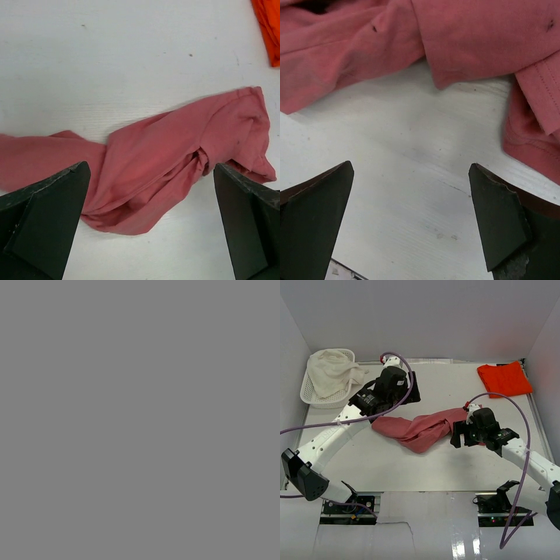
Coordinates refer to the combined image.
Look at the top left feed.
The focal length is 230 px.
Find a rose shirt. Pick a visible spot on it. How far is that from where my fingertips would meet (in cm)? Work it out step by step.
Where the fingertips would meet: at (150, 168), depth ≈ 14.9 cm
Rose shirt: at (151, 169), depth ≈ 36.2 cm
Ahead = object depth − fingertip depth = 36.2 − 14.9 = 21.3 cm
Right of the fingertips ≈ -0.6 cm
Down from the fingertips ≈ 2.6 cm
Distance = √(ahead² + right² + down²) = √(21.3² + (-0.6)² + 2.6²) = 21.5 cm
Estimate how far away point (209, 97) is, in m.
0.449
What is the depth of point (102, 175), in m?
0.340
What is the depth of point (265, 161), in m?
0.470
